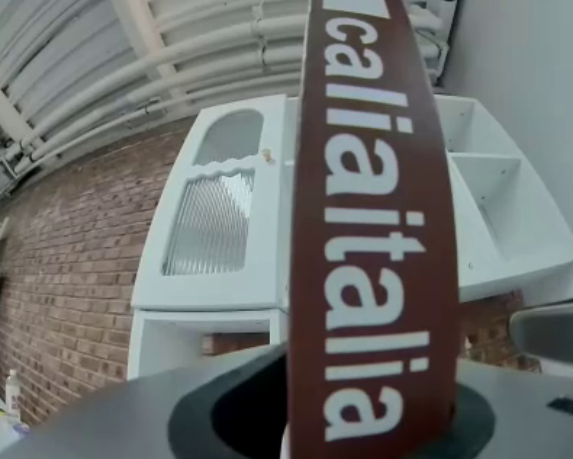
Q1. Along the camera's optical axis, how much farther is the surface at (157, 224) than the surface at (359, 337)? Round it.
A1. 41 cm

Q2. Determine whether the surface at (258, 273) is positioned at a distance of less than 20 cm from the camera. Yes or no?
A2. no

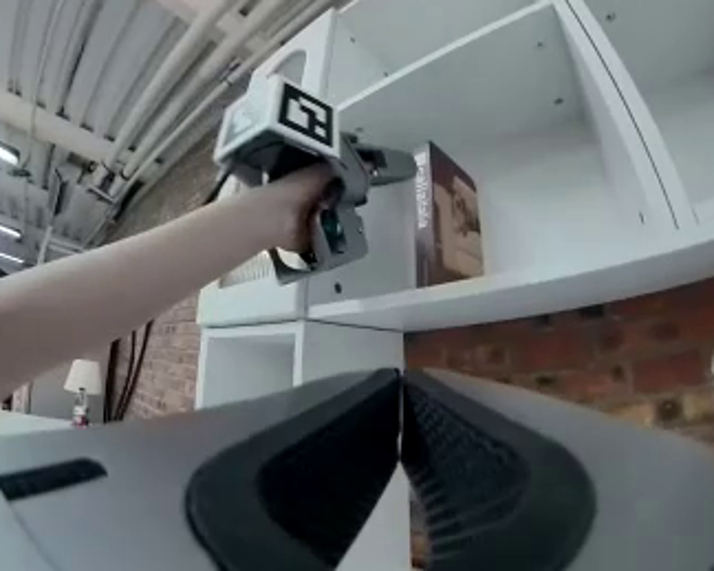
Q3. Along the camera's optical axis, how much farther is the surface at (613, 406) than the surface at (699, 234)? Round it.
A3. 25 cm

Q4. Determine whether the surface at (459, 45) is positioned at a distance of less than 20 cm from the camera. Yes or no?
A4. no

